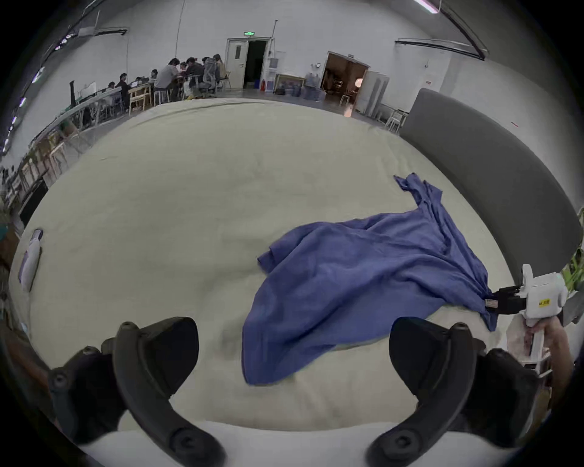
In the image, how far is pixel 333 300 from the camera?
19.0 cm

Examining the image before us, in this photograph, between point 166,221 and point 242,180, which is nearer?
point 166,221

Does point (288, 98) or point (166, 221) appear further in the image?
point (288, 98)

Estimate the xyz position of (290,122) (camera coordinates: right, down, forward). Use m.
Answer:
(-0.006, -0.455, 0.613)

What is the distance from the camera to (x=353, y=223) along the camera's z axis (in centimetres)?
28.8

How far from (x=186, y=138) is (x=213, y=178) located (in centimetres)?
25.8

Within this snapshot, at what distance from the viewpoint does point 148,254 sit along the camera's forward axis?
0.601 feet

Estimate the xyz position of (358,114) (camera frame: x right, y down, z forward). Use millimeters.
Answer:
(2299, -4199, 4838)

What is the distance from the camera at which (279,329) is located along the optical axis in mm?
160

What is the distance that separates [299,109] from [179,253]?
3.363 feet

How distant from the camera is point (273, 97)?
13.035 feet

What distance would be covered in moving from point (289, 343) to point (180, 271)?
152 mm

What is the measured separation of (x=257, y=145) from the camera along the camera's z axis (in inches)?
16.42

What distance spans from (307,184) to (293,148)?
0.170 meters

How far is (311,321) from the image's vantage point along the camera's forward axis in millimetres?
171

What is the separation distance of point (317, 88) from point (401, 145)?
18.297 feet

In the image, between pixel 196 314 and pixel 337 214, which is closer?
pixel 196 314

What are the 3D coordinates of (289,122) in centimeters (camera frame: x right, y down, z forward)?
(-1.1, -44.7, 60.5)

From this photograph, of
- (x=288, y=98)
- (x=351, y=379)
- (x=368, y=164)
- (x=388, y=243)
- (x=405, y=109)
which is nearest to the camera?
(x=351, y=379)

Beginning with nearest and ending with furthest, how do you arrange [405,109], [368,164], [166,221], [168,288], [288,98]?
[168,288] < [166,221] < [368,164] < [288,98] < [405,109]

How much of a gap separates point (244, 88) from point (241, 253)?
7.429 metres

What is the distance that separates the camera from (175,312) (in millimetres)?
151

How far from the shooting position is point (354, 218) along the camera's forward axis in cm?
30.2
